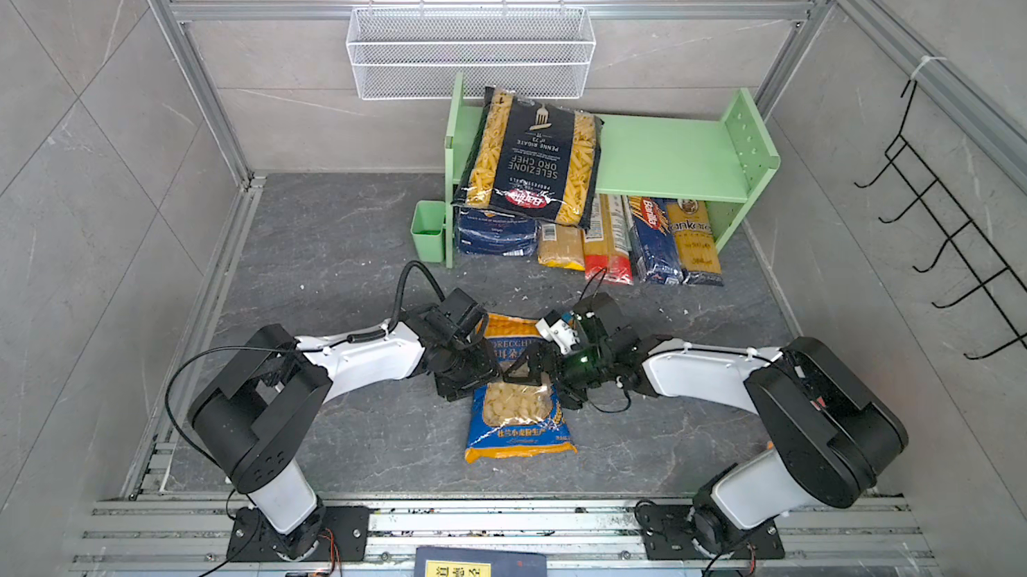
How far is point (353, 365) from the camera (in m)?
0.529
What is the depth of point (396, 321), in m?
0.651
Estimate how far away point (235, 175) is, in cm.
123.1
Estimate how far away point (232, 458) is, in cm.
44.7
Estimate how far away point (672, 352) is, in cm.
63.7
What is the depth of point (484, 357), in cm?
79.2
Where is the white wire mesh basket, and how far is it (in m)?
(404, 63), 0.897 m
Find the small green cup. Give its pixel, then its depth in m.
(427, 222), 1.089 m
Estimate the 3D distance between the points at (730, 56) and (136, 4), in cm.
112.3
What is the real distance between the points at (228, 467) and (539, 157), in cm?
57.3
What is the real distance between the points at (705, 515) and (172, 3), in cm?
117.5
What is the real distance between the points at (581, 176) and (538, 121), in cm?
11.8
